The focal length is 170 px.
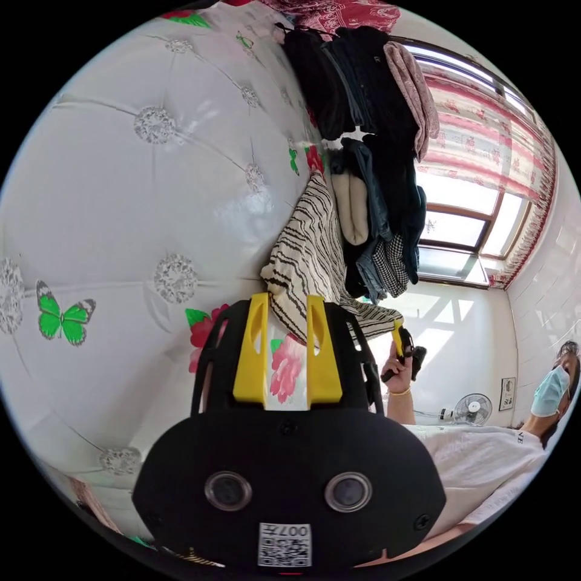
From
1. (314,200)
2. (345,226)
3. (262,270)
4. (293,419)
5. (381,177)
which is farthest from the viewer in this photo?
(345,226)

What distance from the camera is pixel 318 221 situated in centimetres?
31.1

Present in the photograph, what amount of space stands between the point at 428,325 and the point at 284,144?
2319 mm

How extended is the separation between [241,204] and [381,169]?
1.603 feet

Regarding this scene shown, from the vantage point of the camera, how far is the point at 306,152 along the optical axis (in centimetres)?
29.2

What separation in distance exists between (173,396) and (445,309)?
2524 millimetres

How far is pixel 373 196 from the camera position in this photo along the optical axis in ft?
1.483

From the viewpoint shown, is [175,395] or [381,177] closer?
[175,395]

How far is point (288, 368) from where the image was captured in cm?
28.8

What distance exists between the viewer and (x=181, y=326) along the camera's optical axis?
115 mm

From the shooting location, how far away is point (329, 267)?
1.298ft

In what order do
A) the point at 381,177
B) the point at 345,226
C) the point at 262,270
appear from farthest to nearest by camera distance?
the point at 345,226
the point at 381,177
the point at 262,270

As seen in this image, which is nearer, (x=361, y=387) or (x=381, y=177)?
(x=361, y=387)

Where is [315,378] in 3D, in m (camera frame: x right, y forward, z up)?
(0.010, 0.068, -0.035)

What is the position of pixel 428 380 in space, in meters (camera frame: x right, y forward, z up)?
(1.550, 1.432, -0.966)

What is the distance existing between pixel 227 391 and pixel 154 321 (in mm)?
78

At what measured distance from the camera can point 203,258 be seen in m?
0.129

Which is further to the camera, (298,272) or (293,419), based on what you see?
(298,272)

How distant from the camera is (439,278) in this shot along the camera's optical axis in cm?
168.3

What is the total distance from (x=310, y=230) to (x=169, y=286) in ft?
0.816

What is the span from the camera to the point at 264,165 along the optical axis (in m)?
0.180

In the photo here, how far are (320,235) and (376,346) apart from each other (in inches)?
80.45

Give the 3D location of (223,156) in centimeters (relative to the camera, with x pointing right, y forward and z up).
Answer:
(-6.6, 12.3, 13.3)
